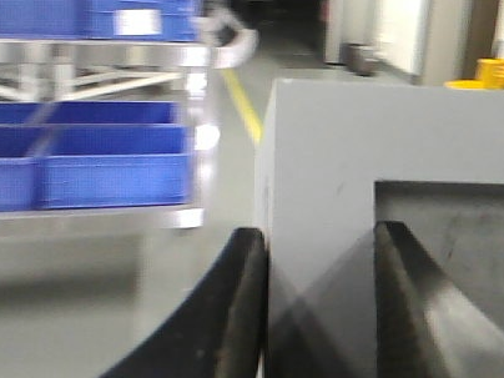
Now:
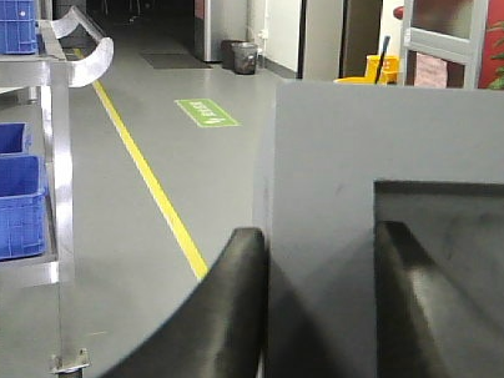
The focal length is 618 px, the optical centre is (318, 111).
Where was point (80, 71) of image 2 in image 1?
[223, 55]
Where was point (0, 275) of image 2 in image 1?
[149, 216]
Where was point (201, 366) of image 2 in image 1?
on the gripper
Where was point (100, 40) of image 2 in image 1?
[245, 32]
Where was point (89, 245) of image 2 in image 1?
[220, 211]
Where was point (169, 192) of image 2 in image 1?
hidden
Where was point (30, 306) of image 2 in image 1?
[172, 253]
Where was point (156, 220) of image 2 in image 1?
hidden
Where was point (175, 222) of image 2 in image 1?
hidden
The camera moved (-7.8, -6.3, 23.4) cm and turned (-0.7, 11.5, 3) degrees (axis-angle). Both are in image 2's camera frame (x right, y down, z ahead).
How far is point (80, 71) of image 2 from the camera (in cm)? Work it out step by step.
Match in image 1: (223, 55)
Lens distortion: small
Without the rotation = (223, 55) rotated by (0.7, -11.5, -3) degrees = (87, 53)
Disparity in y = 53 − 71 = -18 px
Pixels from centre = 53 − 111 = -58 px
Depth = (focal length × move down − pixels from centre × move ahead) / disparity = (618 × (-6.3) − (-58) × 23.4) / (-18) = (-3893.4 − (-1357.2)) / (-18) = -2536.2 / (-18) = 140.9 cm
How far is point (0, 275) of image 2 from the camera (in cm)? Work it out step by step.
Match in image 1: (149, 216)
Lens distortion: small
Without the rotation = (149, 216) rotated by (0.7, -11.5, -3) degrees = (13, 229)
Disparity in y = 229 − 275 = -46 px
Pixels from centre = 229 − 111 = 118 px
Depth = (focal length × move down − pixels from centre × move ahead) / disparity = (618 × (-6.3) − 118 × 23.4) / (-46) = (-3893.4 − 2761.2) / (-46) = -6654.6 / (-46) = 144.7 cm
